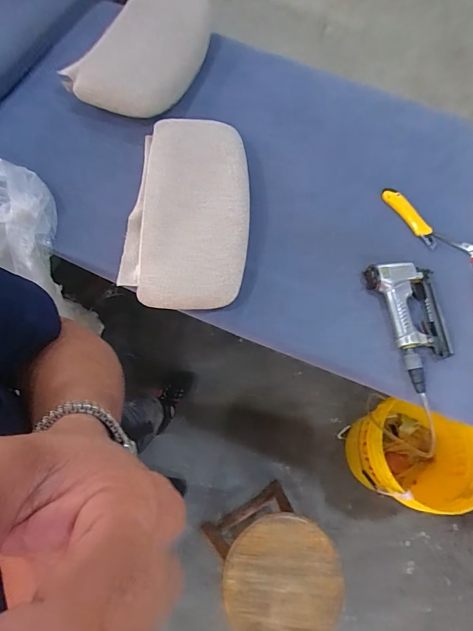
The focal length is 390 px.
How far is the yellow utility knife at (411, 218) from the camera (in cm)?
85.0
